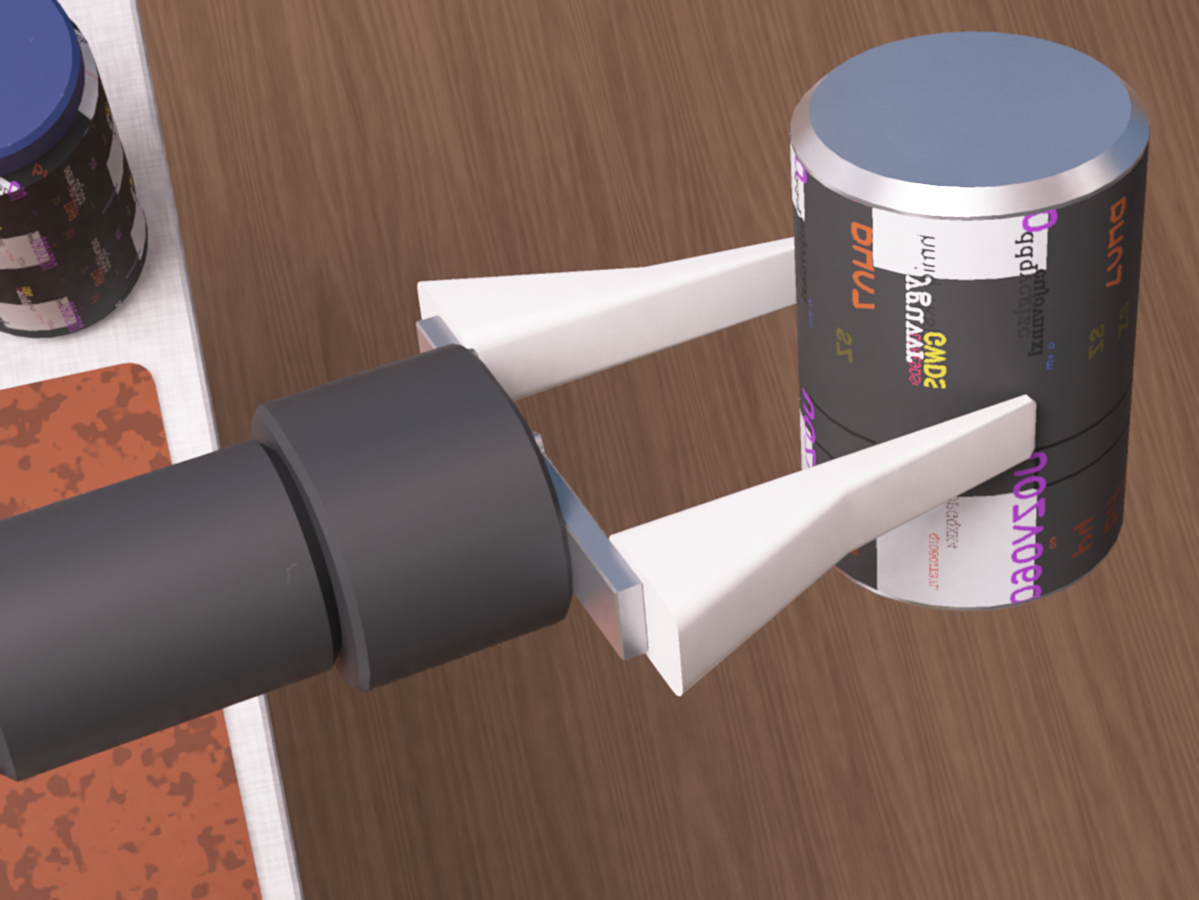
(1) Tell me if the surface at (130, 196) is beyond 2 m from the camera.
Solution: no
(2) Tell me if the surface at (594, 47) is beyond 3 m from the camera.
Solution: no
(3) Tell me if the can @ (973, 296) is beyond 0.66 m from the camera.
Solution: no
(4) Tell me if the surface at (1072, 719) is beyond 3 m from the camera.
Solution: no
